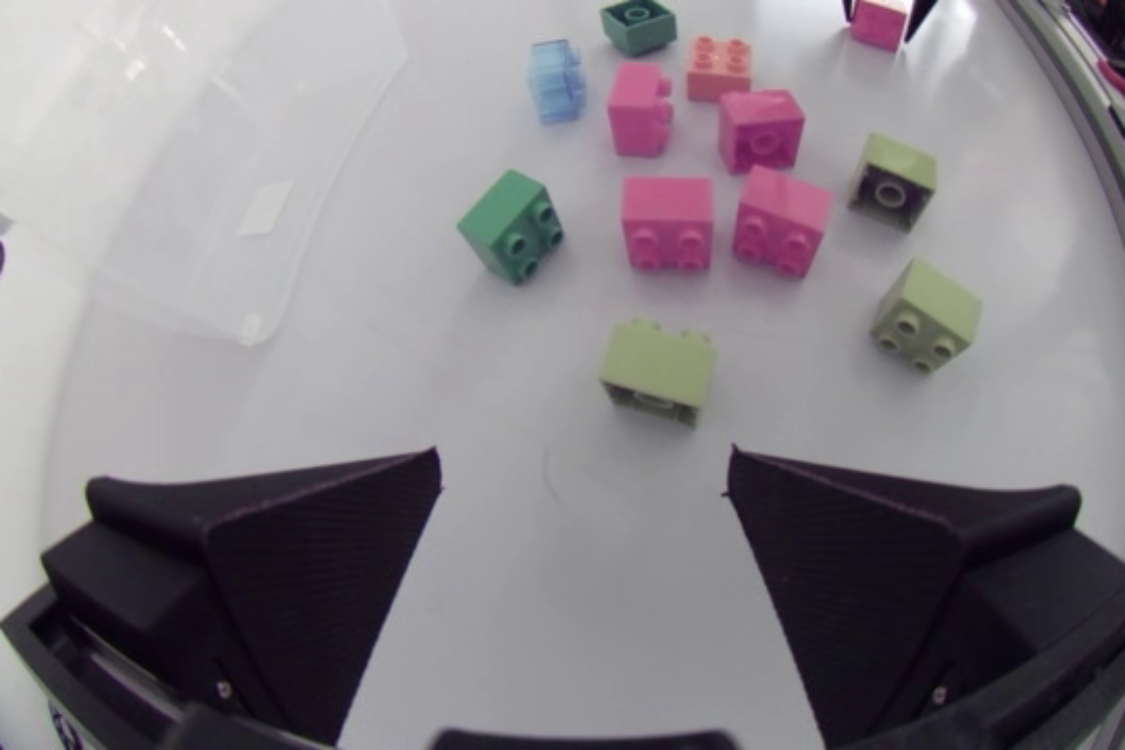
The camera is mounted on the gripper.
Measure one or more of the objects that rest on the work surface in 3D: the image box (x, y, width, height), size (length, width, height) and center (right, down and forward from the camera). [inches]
1. light green toy block: [871, 258, 110, 115], [1.4, 1.0, 1.2], [4.9, -0.6, 5.1] in
2. light green toy block: [600, 319, 115, 108], [1.2, 0.9, 1.2], [1.2, 0.1, 5.8] in
3. light green toy block: [850, 133, 88, 98], [1.3, 0.8, 1.2], [5.2, -3.0, 5.8] in
4. light green toy block: [458, 169, 107, 116], [1.3, 0.9, 1.2], [-0.7, -2.1, 7.0] in

